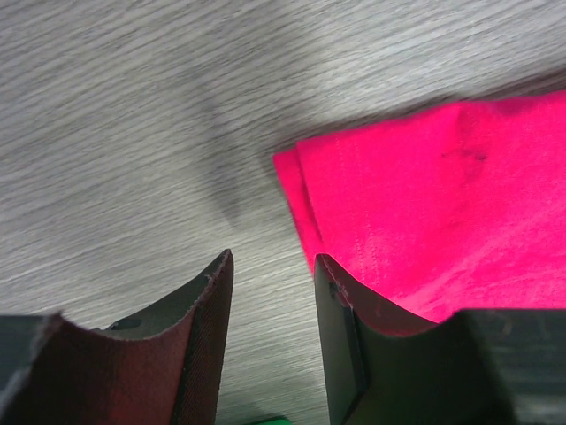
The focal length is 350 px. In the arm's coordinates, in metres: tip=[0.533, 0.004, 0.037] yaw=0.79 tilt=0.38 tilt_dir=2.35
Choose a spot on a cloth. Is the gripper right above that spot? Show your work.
Cloth: at (437, 204)
Spot straight below the gripper: (276, 235)
Offset right in the image ≈ 0.068 m
Offset up in the image ≈ 0.022 m
Image right, in the arm's axes = (cos(yaw), sin(yaw)) = (cos(0.79), sin(0.79)) = (0.704, 0.710)
Image up, in the arm's axes = (-sin(yaw), cos(yaw)) = (-0.710, 0.704)
Move = offset right × image right + offset up × image up = 0.068 × (0.704, 0.710) + 0.022 × (-0.710, 0.704) = (0.032, 0.064) m
Goal = tip + move = (0.533, 0.004) + (0.032, 0.064) = (0.565, 0.068) m
Length of the move = √(0.032² + 0.064²) = 0.072 m
Lined up (within 0.02 m)? 0.072 ≥ 0.02, so no
